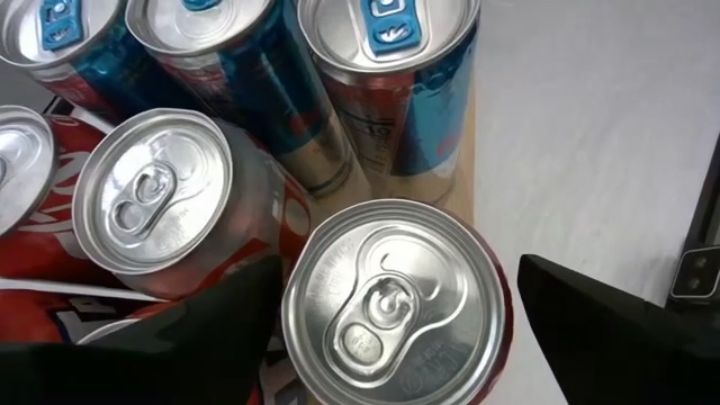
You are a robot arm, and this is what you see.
If I flick the blue can @ x=71, y=44 sideways toward whichever left-or-right border of the image is closest, does it go left or right?
A. left
B. right
A.

If a robot wrongly reported which side of the red can @ x=43, y=316 the silver-and-red can @ x=191, y=206 is on, what did it report, right or left?
A. left
B. right
A.

If the photo is cropped starting at the upper edge, would the blue can @ x=71, y=44 be removed before the red can @ x=43, y=316?
A. no
B. yes
B.

If this photo were rotated 90 degrees counterclockwise, would the silver-and-red can @ x=191, y=206 be above or below the blue can @ x=71, y=44?
A. above
B. below
A.

Fill the blank with right or left so the sentence is correct for the camera view: 'The gripper is not to the ___ of the red can @ x=43, y=316.'
A. left
B. right
A.

If this photo were rotated 180 degrees, which would then sit nearer the bottom edge, the red can @ x=43, y=316 or the blue can @ x=71, y=44?
A. the red can
B. the blue can
B.

